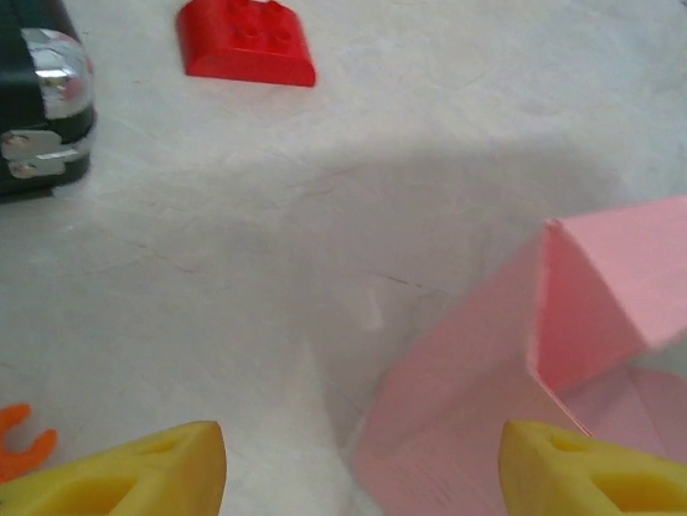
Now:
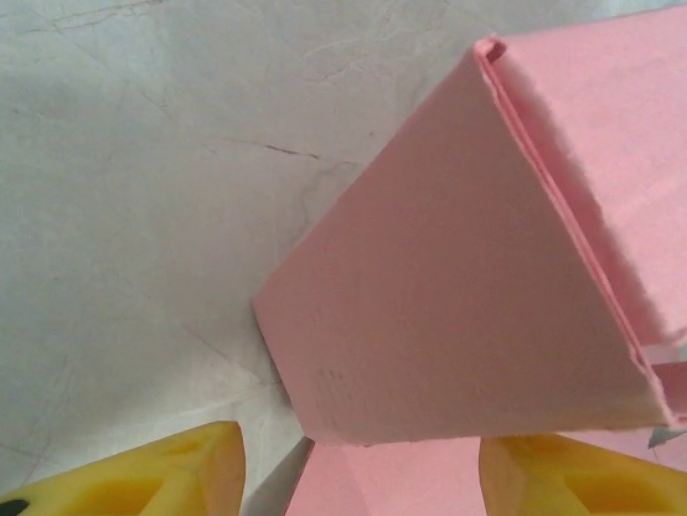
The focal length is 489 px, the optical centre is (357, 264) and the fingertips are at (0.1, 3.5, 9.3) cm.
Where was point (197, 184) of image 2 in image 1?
[347, 299]
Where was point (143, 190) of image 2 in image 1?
[316, 300]
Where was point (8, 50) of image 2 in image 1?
[252, 218]
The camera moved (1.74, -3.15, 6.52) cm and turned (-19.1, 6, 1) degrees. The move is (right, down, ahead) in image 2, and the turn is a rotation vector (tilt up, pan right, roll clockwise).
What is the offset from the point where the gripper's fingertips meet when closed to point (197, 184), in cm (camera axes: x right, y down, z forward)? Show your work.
In image 1: (347, 299)
Lens distortion: small
Without the rotation = (347, 299) rotated by (19.1, -6, -1) degrees = (293, 133)
Shift in x = 293 - 197 = 96 px
Pixels from centre = 293 - 357 = -64 px
Depth = (focal length · move right - pixels from centre · move ahead) / shift = (489 · 1.74 - (-64) · 6.52) / 96 = (850.86 - (-417.28)) / 96 = 1268.14 / 96 = 13.2 cm
Right of the camera = (x - centre x) · depth / focal length = (197 - 357) · 13.2 / 489 = -4.3 cm
Down from the camera = (y - centre y) · depth / focal length = (184 - 264) · 13.2 / 489 = -2.2 cm
From the fingertips = (right, down, depth) - fingertips = (-4.3, -2.2, 13.2) - (0.1, 3.5, 9.3) = (-4.4, -5.7, 3.9) cm
Would the fingertips close on that exact spot? no
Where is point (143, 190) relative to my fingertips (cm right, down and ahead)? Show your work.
In image 1: (316, 300)
Lens distortion: small
Without the rotation = (316, 300) rotated by (19.1, -6, -1) degrees = (260, 134)
Shift in x = 260 - 143 = 117 px
Pixels from centre = 260 - 357 = -97 px
Depth = (focal length · move right - pixels from centre · move ahead) / shift = (489 · 1.74 - (-97) · 6.52) / 117 = (850.86 - (-632.44)) / 117 = 1483.3 / 117 = 12.7 cm
Right of the camera = (x - centre x) · depth / focal length = (143 - 357) · 12.7 / 489 = -5.6 cm
Down from the camera = (y - centre y) · depth / focal length = (190 - 264) · 12.7 / 489 = -1.9 cm
From the fingertips = (right, down, depth) - fingertips = (-5.6, -1.9, 12.7) - (0.1, 3.5, 9.3) = (-5.7, -5.4, 3.4) cm
Would the fingertips close on that exact spot? no
